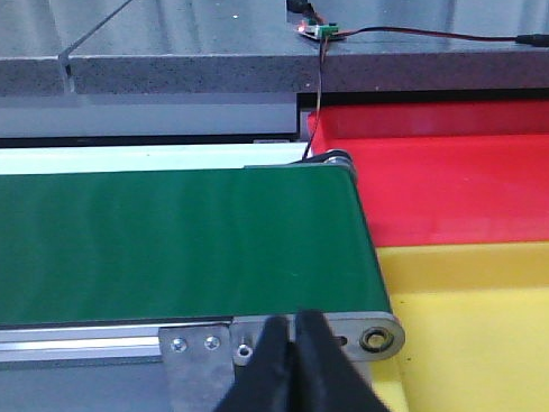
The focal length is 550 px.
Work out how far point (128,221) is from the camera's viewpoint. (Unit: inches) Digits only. 13.1
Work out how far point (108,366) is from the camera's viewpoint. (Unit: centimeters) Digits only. 32.8
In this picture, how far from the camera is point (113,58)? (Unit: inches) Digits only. 20.9
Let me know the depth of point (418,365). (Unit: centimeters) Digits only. 31.8
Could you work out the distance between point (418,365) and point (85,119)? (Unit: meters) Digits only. 0.427
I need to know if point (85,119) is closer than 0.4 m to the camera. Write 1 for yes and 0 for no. 0
